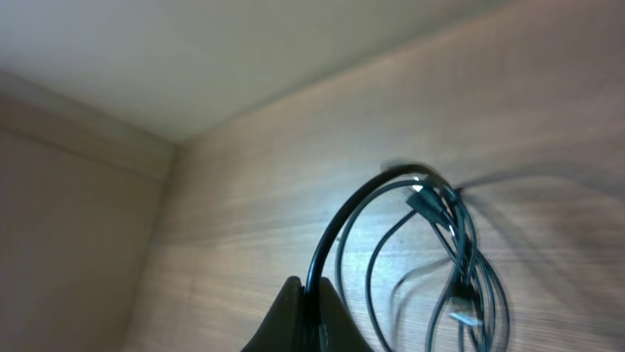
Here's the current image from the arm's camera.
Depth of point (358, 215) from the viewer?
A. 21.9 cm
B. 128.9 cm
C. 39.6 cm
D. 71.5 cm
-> C. 39.6 cm
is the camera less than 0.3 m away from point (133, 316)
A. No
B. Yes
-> A. No
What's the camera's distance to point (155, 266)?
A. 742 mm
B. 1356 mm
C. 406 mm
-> A. 742 mm
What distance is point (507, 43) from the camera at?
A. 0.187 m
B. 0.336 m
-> B. 0.336 m
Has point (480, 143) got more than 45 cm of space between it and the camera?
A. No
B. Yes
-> A. No
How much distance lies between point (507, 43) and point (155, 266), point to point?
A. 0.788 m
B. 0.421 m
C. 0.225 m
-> A. 0.788 m
